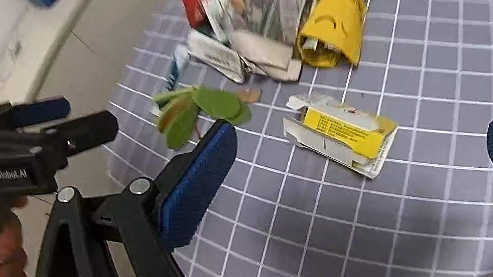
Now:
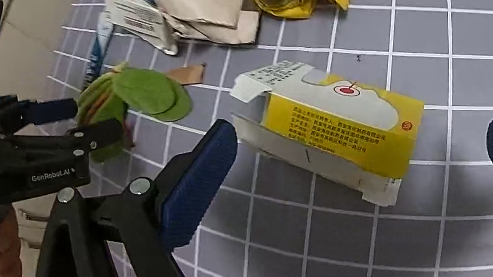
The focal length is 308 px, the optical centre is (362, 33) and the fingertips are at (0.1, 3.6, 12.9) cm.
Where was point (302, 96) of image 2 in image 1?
[325, 111]
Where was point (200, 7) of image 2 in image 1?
[265, 54]
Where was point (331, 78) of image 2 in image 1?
[343, 105]
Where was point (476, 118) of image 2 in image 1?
[431, 136]
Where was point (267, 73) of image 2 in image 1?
[305, 98]
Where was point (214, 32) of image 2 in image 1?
[271, 71]
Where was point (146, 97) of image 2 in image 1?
[219, 108]
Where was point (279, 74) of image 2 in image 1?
[312, 99]
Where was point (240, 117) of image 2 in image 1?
[288, 119]
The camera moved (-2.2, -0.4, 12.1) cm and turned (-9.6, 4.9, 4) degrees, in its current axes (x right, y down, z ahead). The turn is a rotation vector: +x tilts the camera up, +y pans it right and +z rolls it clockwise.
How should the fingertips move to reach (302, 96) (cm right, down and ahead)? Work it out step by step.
Match in image 1: (325, 111)
Lens distortion: small
Without the rotation = (325, 111) rotated by (9.6, -4.9, -4) degrees = (303, 62)
Parallax in y = 62 - 96 = -34 px
Pixels from centre = 62 - 33 = 29 px
Depth = (focal length * move down - pixels from centre * move ahead) / parallax = (308 * (-0.4) - 29 * 12.1) / (-34) = (-123.2 - 350.9) / (-34) = -474.1 / (-34) = 13.9 cm
Right of the camera = (x - centre x) * depth / focal length = (302 - 362) * 13.9 / 308 = -2.7 cm
Down from the camera = (y - centre y) * depth / focal length = (96 - 33) * 13.9 / 308 = 2.8 cm
Offset = (right, down, depth) - fingertips = (-2.7, 2.8, 13.9) - (0.1, 3.6, 12.9) = (-2.8, -0.8, 1.0) cm
Is that point where the fingertips would close? maybe
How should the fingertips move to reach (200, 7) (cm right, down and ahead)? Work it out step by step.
Match in image 1: (265, 54)
Lens distortion: too large to triangulate
Depth ≈ 18.6 cm
Right of the camera ≈ -10.9 cm
Down from the camera ≈ -1.8 cm
Offset = (right, down, depth) - fingertips = (-10.9, -1.8, 18.6) - (0.1, 3.6, 12.9) = (-11.0, -5.4, 5.7) cm
Is that point where the fingertips would close? no
